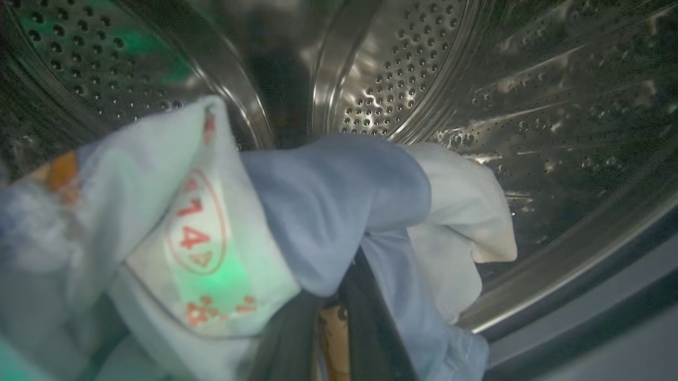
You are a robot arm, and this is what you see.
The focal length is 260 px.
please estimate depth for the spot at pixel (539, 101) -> approximately 26 centimetres
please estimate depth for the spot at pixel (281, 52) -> approximately 28 centimetres
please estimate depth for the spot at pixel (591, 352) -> approximately 11 centimetres
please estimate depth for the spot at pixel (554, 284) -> approximately 14 centimetres
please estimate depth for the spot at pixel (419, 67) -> approximately 34 centimetres
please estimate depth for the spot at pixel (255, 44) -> approximately 26 centimetres
